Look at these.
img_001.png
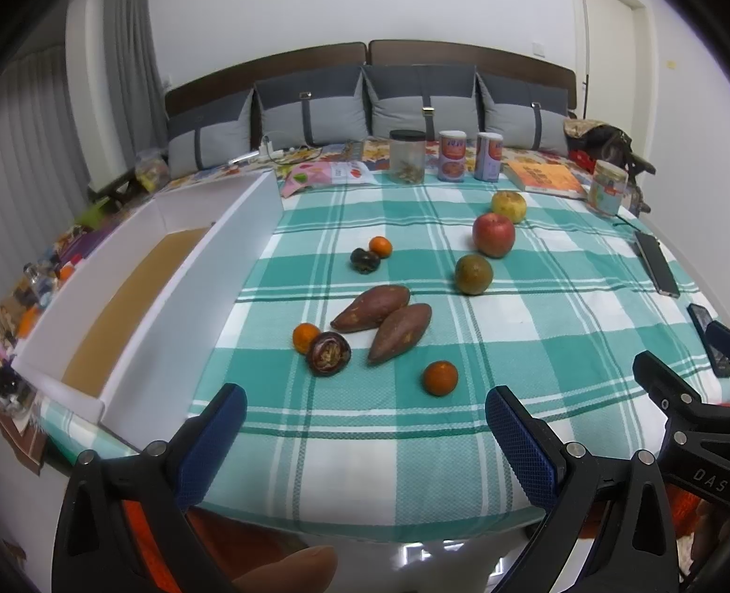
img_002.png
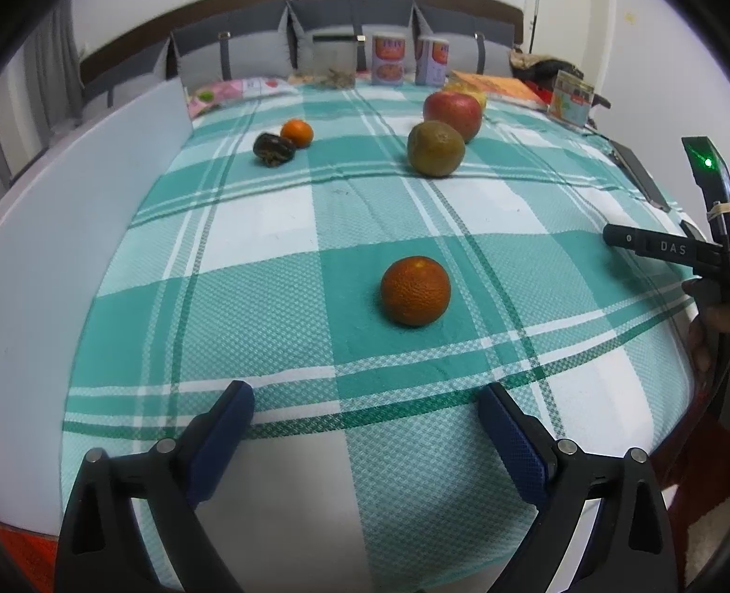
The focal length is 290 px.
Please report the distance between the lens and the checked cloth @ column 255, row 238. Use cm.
roughly 17.5 cm

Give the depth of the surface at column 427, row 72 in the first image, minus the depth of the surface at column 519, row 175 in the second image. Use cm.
86.4 cm

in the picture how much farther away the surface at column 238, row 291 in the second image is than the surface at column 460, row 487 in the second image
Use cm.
roughly 5.8 cm

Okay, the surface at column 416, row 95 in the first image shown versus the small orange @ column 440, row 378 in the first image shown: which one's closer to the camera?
the small orange @ column 440, row 378 in the first image shown

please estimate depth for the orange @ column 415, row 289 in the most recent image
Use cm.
roughly 12.0 cm

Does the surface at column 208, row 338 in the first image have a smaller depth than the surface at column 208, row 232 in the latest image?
no

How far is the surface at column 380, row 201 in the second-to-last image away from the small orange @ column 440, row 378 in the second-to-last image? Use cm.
roughly 41.5 cm

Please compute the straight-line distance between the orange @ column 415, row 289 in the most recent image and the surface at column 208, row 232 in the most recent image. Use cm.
roughly 15.1 cm

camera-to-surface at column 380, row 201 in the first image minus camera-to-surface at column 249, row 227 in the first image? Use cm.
roughly 15.6 cm

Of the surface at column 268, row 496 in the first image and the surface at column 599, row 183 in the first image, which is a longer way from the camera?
the surface at column 599, row 183 in the first image

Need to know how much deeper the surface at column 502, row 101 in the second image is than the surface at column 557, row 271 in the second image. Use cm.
roughly 30.7 cm

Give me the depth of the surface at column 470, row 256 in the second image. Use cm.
roughly 16.5 cm

